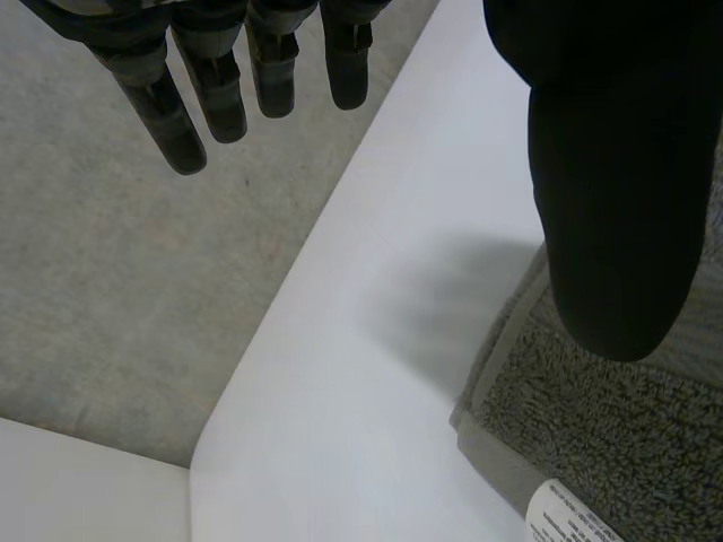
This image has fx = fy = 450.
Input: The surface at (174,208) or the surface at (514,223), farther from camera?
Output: the surface at (174,208)
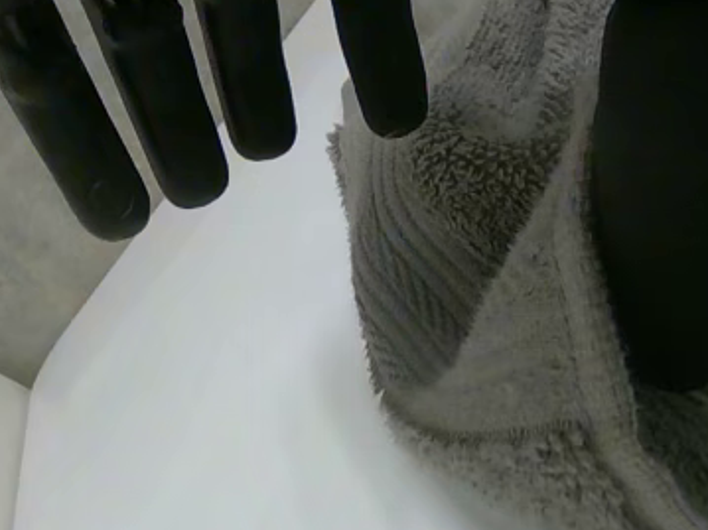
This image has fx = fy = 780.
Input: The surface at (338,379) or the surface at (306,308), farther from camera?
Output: the surface at (306,308)
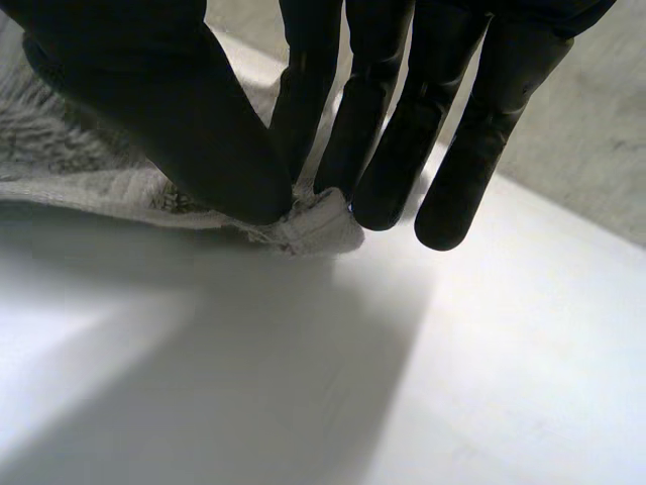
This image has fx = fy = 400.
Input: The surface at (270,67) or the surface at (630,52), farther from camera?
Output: the surface at (270,67)
